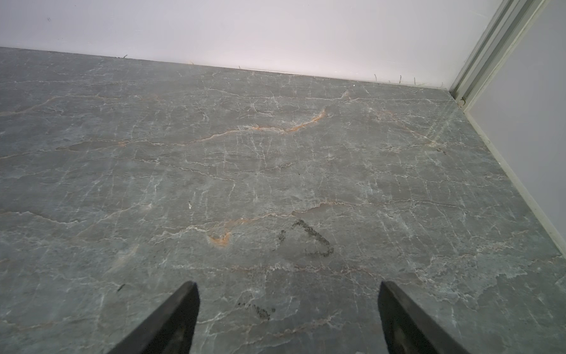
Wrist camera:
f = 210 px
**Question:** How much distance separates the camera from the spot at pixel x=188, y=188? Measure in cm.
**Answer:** About 22.3 cm.

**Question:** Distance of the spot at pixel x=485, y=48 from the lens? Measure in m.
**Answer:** About 0.333 m.

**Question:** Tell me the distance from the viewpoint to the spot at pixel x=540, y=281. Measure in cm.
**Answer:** About 17.2 cm.

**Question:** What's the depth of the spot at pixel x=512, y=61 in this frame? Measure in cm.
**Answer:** About 30.1 cm.

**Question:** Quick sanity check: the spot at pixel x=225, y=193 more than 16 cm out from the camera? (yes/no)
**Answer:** Yes.

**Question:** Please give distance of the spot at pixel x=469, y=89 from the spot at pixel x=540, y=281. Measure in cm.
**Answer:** About 31.8 cm.

